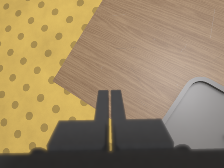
What's the camera depth reading for the spot at pixel 9,87? Answer: 41.2 cm
How far into the scene is the spot at pixel 184,5, counting from the camera? Answer: 35.6 cm
For this image, determine the depth of the spot at pixel 88,41. Answer: 38.8 cm
how far away is the spot at pixel 6,77 from the camera in this shot Answer: 41.8 cm
From this vantage point, how far off is the spot at pixel 29,73? Answer: 40.6 cm
camera to the spot at pixel 89,54 distance pls Answer: 38.2 cm
